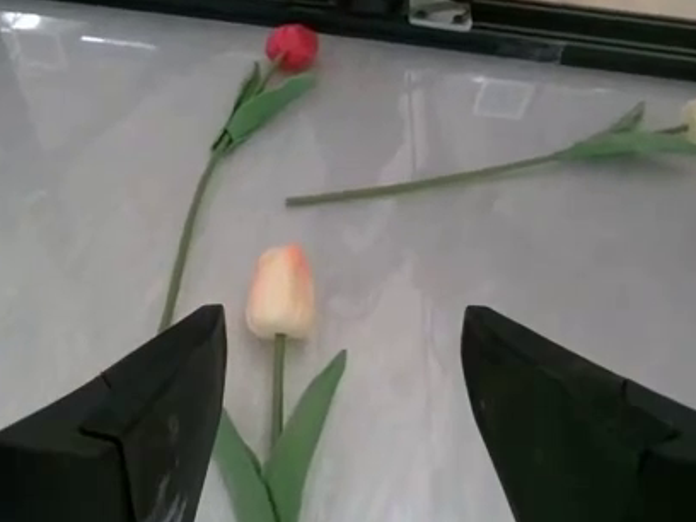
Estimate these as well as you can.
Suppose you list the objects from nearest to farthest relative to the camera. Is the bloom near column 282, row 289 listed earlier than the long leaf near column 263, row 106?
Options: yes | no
yes
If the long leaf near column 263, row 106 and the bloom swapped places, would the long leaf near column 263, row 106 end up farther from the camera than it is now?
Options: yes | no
no
